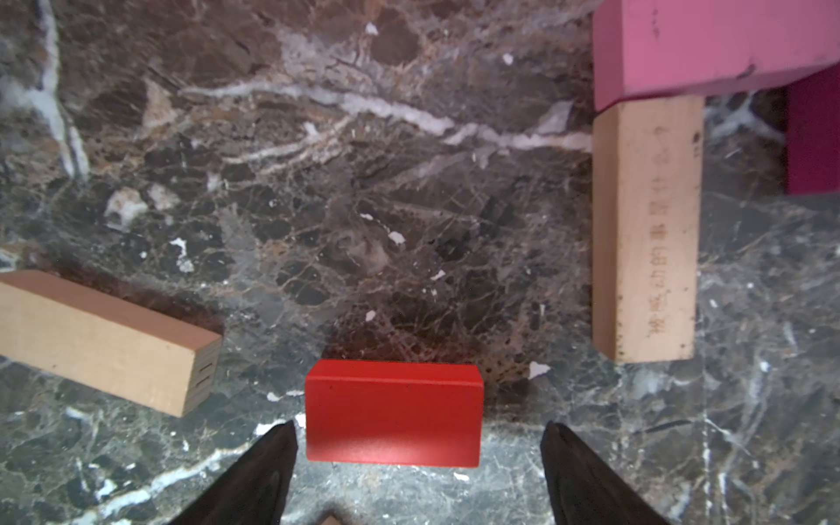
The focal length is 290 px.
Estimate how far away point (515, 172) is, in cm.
10.3
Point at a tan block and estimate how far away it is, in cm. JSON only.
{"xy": [646, 228], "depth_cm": 9.1}
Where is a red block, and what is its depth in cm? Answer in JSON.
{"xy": [393, 414], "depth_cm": 9.5}
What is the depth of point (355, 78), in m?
0.10
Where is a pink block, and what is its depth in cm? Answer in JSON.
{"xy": [710, 44], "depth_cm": 8.3}
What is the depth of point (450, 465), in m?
0.10
